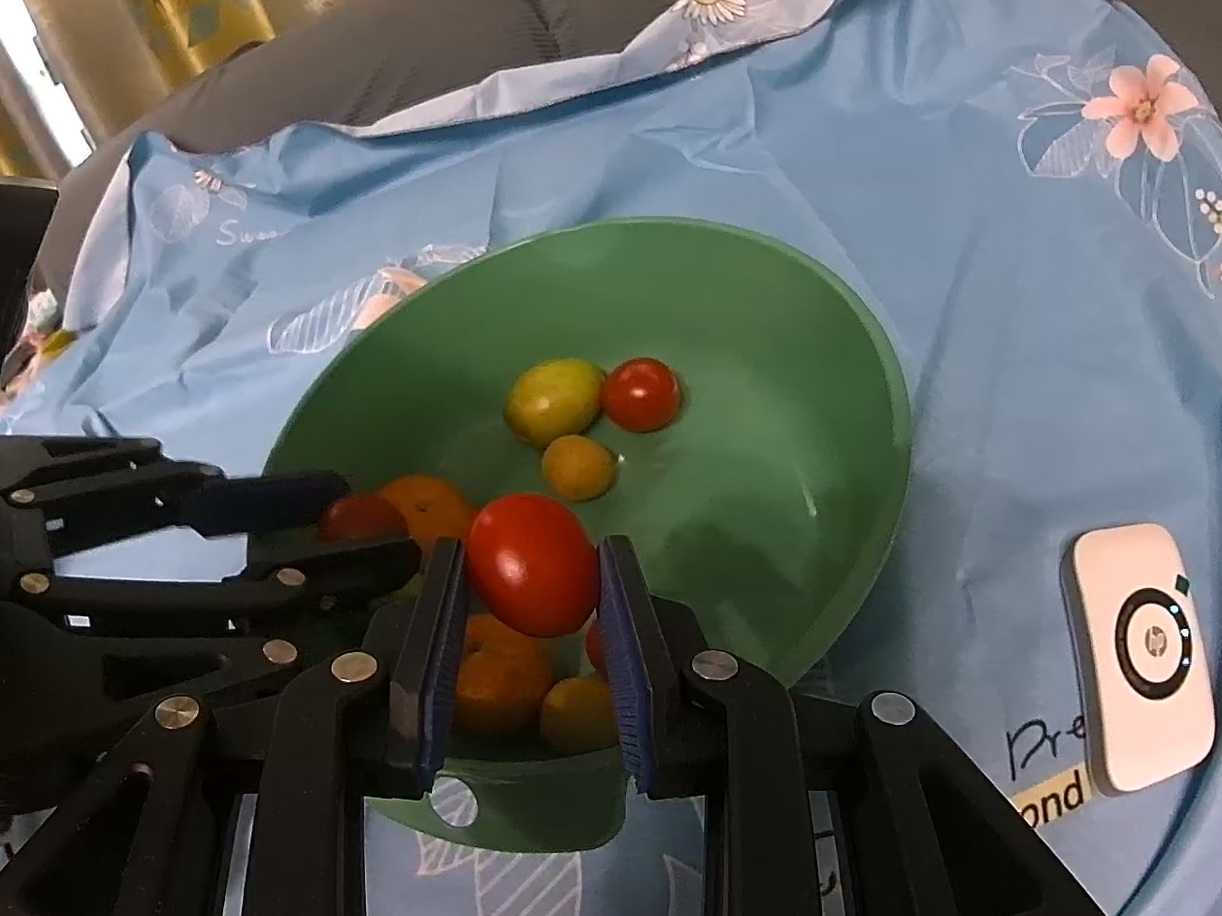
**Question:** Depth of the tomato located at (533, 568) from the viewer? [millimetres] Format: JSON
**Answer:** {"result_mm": 107}

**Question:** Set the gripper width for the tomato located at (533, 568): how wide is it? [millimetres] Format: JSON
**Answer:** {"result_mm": 25}

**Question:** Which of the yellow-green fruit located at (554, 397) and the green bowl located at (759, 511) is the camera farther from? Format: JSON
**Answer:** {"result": "yellow-green fruit"}

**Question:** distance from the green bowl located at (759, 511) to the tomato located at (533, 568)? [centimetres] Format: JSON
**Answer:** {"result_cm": 12}

